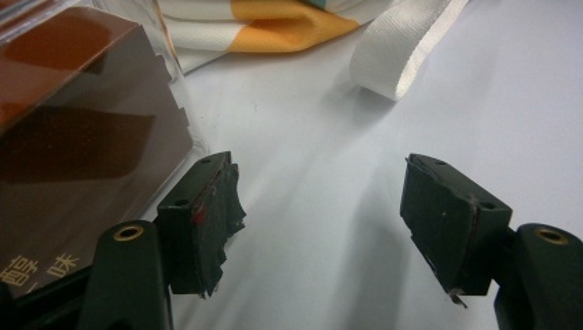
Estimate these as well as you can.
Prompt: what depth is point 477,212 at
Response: 6.4 centimeters

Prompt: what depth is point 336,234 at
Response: 11.1 centimeters

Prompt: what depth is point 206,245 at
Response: 7.0 centimeters

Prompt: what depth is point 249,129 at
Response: 13.7 centimeters

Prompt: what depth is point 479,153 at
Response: 13.2 centimeters

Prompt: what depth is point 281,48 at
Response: 15.4 centimeters

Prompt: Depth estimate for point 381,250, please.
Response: 10.8 centimeters

